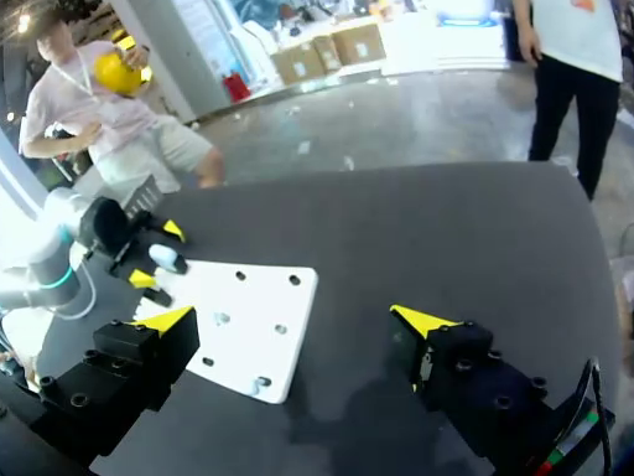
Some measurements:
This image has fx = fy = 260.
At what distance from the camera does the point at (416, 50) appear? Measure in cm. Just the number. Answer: 232.1
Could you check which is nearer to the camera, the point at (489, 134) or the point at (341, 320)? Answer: point at (341, 320)
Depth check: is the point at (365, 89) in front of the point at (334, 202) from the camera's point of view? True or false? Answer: false
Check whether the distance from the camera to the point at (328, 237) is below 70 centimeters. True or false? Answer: true
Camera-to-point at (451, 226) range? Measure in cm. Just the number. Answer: 28.3
